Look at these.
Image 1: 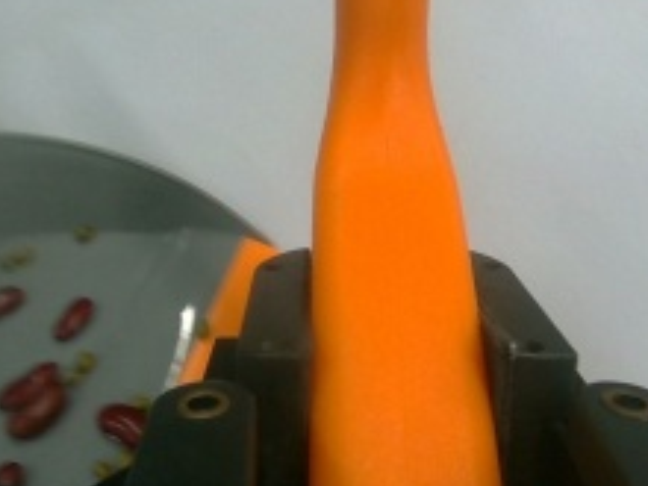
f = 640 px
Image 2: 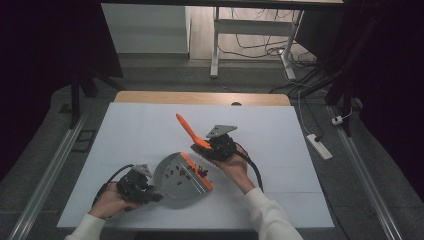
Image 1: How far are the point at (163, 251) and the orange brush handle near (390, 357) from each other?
Looks like 13.9 cm.
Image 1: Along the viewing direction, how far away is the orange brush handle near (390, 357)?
Roughly 8.1 cm.
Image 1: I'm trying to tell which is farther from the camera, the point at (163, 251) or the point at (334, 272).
Farther: the point at (163, 251)
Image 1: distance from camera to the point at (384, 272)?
About 8.9 cm.
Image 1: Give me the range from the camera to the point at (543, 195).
About 22.4 cm from the camera.
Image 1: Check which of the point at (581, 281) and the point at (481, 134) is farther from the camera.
The point at (481, 134) is deeper.
